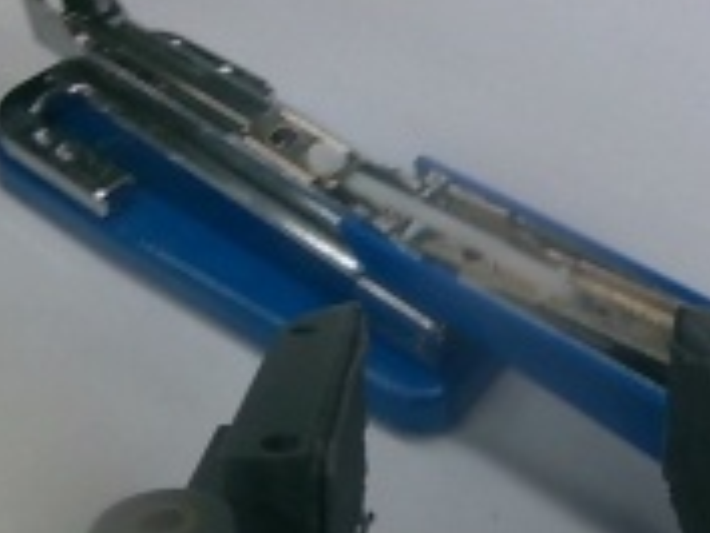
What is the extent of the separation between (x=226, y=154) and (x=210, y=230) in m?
0.02

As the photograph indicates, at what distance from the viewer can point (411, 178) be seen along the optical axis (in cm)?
16.8

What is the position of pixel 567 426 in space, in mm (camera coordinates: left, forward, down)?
(-41, 165, 31)

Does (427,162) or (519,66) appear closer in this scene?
(427,162)

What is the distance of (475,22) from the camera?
0.26 metres

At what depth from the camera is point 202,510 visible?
0.07 meters

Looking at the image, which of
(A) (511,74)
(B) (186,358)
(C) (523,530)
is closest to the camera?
(C) (523,530)

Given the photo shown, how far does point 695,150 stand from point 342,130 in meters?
0.09

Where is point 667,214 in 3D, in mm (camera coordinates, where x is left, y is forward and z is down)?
(-76, 205, -13)

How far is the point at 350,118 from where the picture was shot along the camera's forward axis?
232 mm

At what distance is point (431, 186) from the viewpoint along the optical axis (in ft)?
0.54

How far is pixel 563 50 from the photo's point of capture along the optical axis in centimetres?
25.2

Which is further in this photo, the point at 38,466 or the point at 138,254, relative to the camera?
the point at 138,254

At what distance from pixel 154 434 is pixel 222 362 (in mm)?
20

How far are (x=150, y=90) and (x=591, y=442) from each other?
0.12m

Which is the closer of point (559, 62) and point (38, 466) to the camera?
point (38, 466)

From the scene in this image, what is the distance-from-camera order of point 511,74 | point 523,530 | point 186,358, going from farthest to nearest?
point 511,74
point 186,358
point 523,530

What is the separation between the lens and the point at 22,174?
0.676ft

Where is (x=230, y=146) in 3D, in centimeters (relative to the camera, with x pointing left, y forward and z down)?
(2.4, 17.9, -2.4)

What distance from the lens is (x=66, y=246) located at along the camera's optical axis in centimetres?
20.2

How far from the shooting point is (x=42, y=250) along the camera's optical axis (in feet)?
0.66

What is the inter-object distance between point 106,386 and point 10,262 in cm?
4.3
